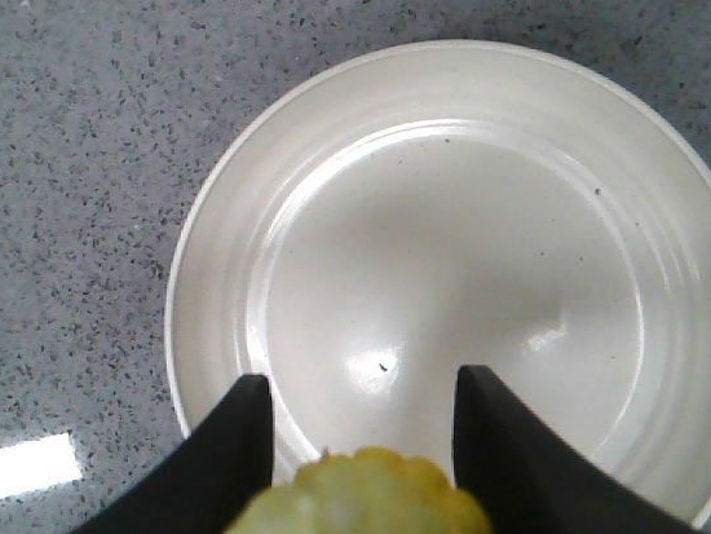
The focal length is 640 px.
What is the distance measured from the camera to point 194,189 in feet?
0.86

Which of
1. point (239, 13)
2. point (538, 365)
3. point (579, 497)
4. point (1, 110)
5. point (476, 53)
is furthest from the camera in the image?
point (1, 110)

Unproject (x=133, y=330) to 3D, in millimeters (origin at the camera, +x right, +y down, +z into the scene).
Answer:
(-93, 27, 272)

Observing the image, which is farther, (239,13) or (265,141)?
(239,13)

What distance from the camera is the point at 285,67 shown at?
250 millimetres

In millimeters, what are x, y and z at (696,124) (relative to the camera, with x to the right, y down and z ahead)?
(119, -50, 223)

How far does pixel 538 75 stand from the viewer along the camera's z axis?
0.690 ft

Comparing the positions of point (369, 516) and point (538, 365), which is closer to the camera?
point (369, 516)

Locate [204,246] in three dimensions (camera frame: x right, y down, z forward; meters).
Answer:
(-0.056, -0.008, 0.238)

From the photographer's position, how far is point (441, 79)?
8.62 inches

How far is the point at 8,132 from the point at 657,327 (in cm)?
27.1

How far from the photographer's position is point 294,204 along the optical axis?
24.1 centimetres

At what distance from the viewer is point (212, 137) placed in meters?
0.26

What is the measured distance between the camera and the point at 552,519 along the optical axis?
0.07 metres

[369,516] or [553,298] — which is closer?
[369,516]

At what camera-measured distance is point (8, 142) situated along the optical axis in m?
0.28

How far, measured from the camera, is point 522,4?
23.1cm

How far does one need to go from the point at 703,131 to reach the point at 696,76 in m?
0.02

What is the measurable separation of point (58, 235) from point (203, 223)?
3.24 inches

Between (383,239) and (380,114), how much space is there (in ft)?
0.15

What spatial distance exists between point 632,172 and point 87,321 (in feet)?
0.73

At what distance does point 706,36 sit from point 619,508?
0.672 ft

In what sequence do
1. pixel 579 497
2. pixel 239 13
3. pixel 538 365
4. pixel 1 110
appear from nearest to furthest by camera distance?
pixel 579 497 < pixel 538 365 < pixel 239 13 < pixel 1 110
